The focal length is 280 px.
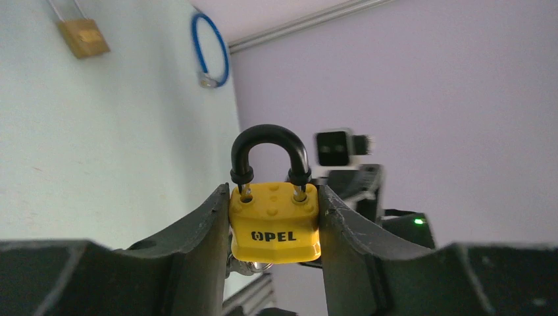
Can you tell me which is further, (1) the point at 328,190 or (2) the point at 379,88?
(2) the point at 379,88

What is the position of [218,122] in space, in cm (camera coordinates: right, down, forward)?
(-15.7, -9.0, 71.5)

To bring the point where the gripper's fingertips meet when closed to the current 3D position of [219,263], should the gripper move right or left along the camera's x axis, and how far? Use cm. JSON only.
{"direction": "left", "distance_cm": 2.1}

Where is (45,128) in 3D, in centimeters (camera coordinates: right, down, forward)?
(-25.8, -3.3, 30.7)

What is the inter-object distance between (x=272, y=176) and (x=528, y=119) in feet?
2.186

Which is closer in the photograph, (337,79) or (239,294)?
(239,294)

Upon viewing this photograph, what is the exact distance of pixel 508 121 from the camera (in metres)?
0.697

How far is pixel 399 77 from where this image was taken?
0.783 metres

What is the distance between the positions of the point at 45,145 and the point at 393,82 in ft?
2.529

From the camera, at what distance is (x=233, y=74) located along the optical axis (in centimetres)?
93.1

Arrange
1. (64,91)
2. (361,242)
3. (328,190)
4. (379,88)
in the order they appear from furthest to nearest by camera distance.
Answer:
(379,88) > (64,91) > (328,190) > (361,242)

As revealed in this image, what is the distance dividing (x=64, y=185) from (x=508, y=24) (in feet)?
3.276

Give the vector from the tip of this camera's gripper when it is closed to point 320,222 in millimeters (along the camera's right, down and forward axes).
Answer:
(20, 11, -16)

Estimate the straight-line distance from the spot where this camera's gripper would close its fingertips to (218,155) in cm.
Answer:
54.6

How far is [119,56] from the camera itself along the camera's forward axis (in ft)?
1.420

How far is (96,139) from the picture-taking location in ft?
1.195

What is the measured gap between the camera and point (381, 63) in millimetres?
802

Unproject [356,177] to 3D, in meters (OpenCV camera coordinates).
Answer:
(0.072, 0.018, 0.268)

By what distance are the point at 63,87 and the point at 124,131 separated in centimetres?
9.3

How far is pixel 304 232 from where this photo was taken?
0.136m

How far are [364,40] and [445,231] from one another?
567 mm

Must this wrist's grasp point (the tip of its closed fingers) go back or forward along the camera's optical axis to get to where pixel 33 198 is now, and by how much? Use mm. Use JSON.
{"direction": "forward", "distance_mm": 132}

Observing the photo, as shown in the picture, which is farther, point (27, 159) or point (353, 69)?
point (353, 69)

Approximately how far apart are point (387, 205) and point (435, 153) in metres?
0.185

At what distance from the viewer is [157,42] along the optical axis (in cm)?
53.4

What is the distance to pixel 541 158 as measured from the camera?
0.669 meters

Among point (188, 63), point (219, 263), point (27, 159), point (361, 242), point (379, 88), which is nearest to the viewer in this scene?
point (361, 242)
